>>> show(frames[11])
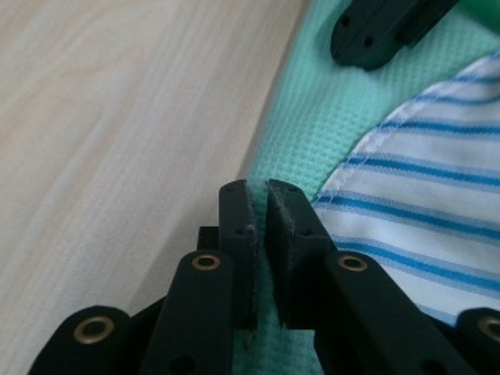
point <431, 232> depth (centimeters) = 10
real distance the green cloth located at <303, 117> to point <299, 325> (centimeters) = 6
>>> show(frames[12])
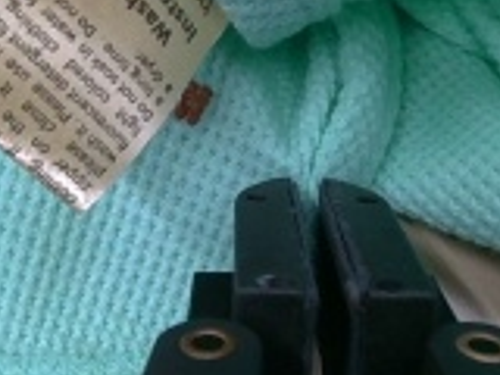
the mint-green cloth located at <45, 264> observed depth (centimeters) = 10
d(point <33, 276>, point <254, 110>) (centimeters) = 4
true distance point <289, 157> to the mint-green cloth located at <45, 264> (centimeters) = 4
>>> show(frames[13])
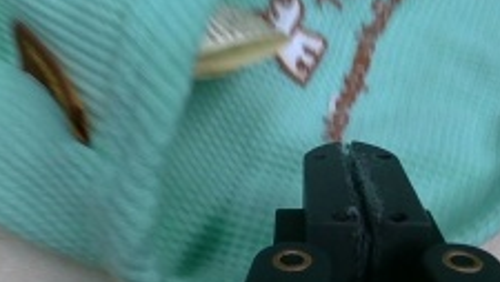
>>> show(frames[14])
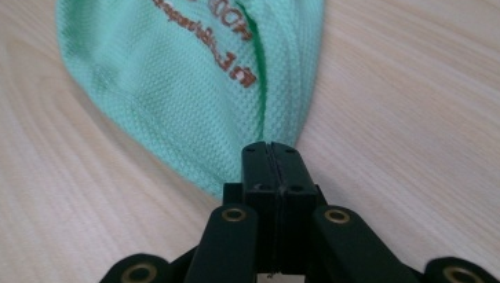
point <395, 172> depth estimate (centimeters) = 12
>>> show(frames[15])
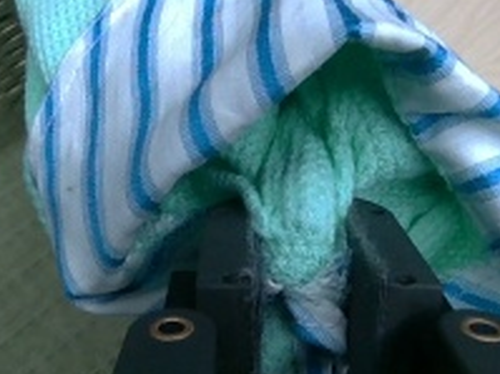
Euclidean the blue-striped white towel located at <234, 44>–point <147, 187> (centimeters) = 3
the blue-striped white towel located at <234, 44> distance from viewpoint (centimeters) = 9
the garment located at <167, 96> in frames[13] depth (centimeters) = 9
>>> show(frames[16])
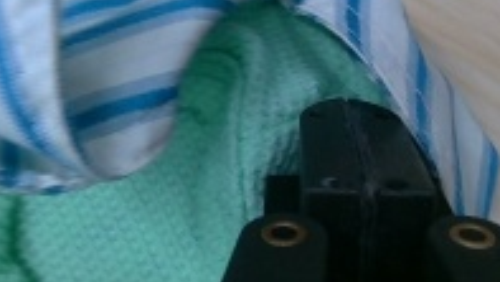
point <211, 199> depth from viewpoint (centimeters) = 10
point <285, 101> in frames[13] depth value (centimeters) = 10
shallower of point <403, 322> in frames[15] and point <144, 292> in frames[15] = point <403, 322> in frames[15]
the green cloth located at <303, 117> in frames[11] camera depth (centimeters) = 11
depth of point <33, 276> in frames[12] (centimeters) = 10
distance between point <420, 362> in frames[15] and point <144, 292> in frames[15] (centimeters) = 6
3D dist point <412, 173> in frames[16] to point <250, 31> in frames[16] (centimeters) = 5
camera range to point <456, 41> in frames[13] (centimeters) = 13
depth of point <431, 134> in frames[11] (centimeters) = 11
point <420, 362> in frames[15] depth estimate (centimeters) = 8
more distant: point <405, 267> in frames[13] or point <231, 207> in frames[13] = point <231, 207> in frames[13]
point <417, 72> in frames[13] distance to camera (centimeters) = 12
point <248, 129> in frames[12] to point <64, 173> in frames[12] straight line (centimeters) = 3
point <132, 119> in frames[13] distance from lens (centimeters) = 9
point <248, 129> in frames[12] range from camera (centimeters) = 11
